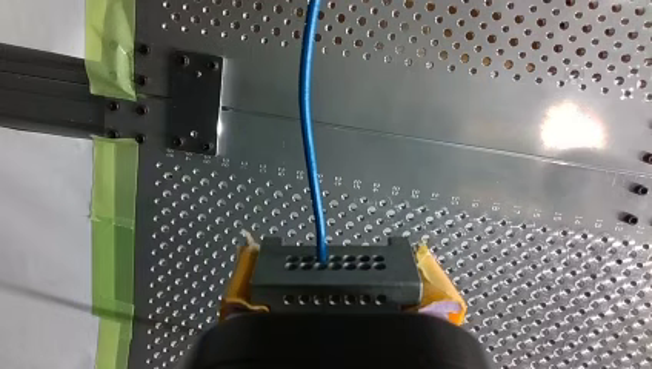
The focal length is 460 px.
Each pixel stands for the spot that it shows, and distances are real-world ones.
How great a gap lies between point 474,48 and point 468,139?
84mm

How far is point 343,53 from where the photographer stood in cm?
44.4

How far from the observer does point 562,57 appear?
422 millimetres

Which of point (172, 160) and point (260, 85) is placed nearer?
point (260, 85)

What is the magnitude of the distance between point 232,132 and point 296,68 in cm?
9.2

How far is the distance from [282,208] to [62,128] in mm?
251

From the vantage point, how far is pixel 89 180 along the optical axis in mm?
505

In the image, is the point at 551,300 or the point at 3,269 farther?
the point at 3,269

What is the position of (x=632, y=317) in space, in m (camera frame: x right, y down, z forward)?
(0.313, 0.123, 0.476)

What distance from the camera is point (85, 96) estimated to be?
486 mm

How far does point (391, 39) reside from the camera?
0.437 meters

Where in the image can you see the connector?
(334, 266)

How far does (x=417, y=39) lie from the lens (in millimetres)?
432

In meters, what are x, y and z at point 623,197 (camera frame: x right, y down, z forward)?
(0.284, 0.000, 0.447)

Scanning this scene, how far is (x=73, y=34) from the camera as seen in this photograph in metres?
0.460

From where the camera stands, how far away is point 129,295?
0.535 metres

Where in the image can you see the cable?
(308, 131)

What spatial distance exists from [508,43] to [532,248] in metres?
0.201

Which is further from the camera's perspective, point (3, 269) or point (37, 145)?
point (3, 269)
